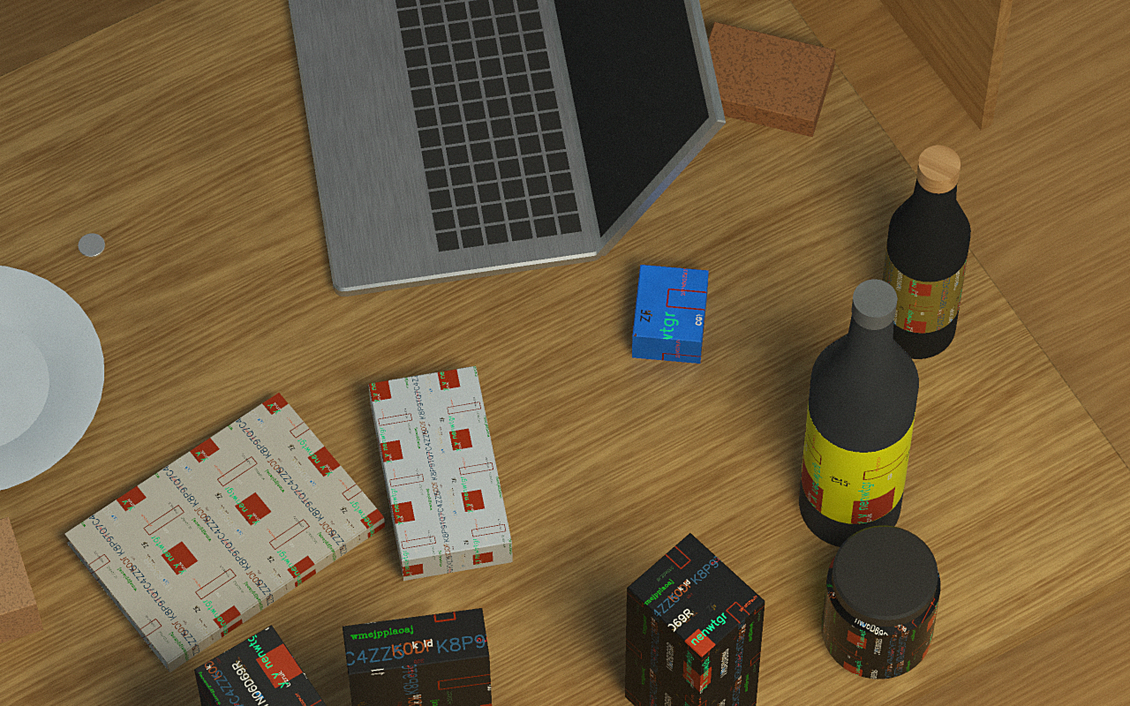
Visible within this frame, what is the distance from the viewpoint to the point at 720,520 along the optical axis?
2983mm

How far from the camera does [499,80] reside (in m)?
3.160

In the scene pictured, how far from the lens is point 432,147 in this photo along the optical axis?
10.272 feet

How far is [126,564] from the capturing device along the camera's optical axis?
9.678ft

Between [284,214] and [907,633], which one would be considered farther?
[284,214]

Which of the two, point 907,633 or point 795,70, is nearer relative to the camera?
point 907,633

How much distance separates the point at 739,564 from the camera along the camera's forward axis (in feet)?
9.728

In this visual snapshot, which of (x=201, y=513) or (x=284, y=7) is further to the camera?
(x=284, y=7)

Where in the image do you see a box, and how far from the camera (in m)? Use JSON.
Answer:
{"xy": [440, 473], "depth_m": 2.965}

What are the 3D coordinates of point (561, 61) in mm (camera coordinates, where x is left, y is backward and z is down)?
(3, -3168, -229)

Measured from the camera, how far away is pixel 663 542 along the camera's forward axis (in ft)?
9.758

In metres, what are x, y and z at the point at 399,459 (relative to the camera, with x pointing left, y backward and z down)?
(0.122, -2.971, 0.078)

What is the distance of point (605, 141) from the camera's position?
121.65 inches

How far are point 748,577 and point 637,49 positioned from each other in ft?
1.364

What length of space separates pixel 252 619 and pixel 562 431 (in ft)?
0.902

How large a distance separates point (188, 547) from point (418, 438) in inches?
7.39

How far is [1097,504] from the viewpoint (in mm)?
2988

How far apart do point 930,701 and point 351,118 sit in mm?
870
